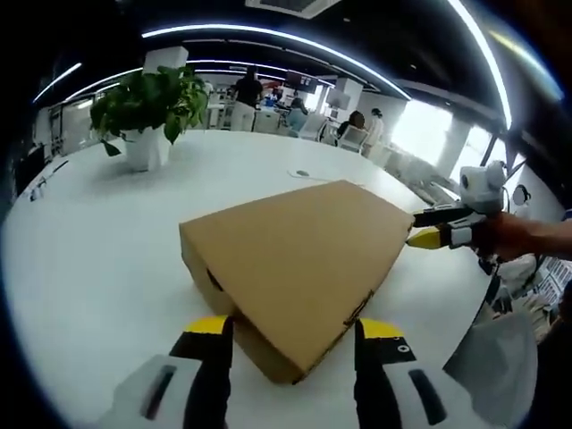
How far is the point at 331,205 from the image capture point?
203 millimetres

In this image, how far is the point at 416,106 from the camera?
3166 mm

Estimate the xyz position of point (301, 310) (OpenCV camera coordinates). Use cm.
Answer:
(0.4, 4.3, 9.8)

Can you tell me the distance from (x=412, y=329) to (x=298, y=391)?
0.647 feet

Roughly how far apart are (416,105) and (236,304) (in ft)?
17.63

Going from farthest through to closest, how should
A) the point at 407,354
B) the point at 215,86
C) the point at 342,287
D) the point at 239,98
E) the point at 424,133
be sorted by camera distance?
1. the point at 215,86
2. the point at 424,133
3. the point at 239,98
4. the point at 342,287
5. the point at 407,354

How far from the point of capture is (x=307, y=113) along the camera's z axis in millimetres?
2295

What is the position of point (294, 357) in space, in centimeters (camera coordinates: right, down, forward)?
(0.0, 6.1, 7.7)

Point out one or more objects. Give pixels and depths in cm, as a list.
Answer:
- closed shoe box (299,260): 12.6 cm

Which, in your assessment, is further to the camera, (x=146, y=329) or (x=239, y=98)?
(x=239, y=98)

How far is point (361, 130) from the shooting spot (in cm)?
253.7

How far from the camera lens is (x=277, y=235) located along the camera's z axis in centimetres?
13.9

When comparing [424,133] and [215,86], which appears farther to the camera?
[215,86]

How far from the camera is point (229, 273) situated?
10.4 centimetres

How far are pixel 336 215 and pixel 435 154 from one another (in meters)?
4.66

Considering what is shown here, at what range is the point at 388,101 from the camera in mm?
3758

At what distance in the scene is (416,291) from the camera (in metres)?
0.29

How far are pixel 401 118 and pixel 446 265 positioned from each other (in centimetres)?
500.5
